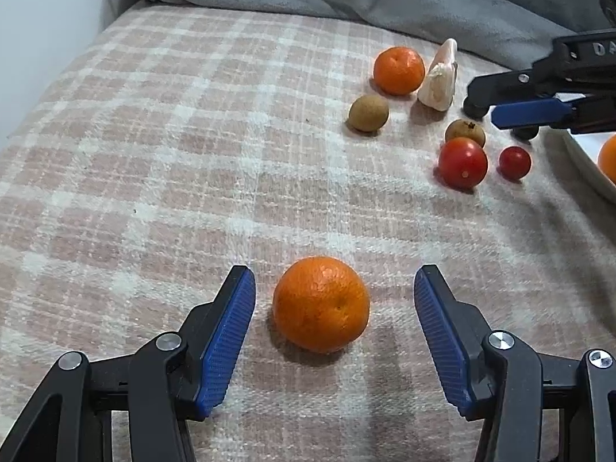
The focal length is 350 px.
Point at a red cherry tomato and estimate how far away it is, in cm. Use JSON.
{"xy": [461, 161], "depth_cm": 20.1}
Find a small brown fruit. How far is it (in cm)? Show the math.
Location: (369, 111)
Edge pixels: (350, 110), (388, 117)
Span in pixels = √((388 − 350)² + (117 − 110)²) = 39 px
Physical span ≈ 2.6 cm
Distance = focal length × physical span / span in pixels = 350 × 2.6 / 39 = 23.3 cm
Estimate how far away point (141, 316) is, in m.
0.119
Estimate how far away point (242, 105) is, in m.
0.220
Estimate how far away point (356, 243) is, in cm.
16.9
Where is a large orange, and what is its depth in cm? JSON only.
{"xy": [320, 303], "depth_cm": 11.5}
